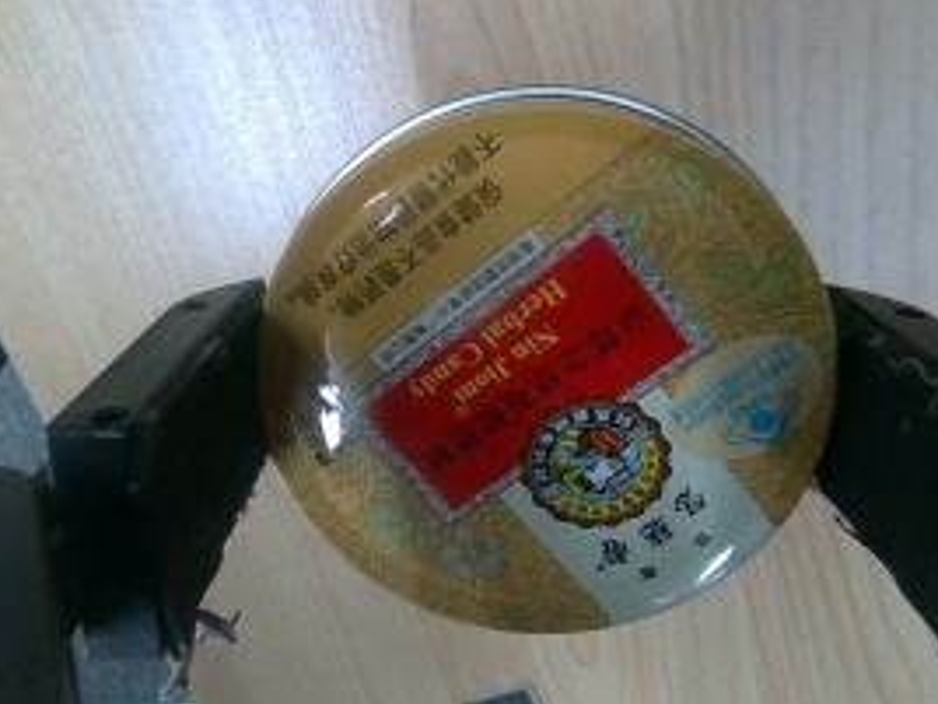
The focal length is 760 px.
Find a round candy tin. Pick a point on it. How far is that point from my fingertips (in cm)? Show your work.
Where the fingertips would meet: at (521, 341), depth ≈ 11.2 cm
Round candy tin: at (547, 334), depth ≈ 8.3 cm
Ahead = object depth − fingertip depth = 8.3 − 11.2 = -2.9 cm
Right of the fingertips ≈ 0.1 cm
Down from the fingertips ≈ -0.2 cm
Distance = √(ahead² + right² + down²) = √((-2.9)² + 0.1² + (-0.2)²) = 2.9 cm
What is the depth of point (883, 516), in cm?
8.4
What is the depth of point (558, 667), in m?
0.224
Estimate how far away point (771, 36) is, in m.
0.154
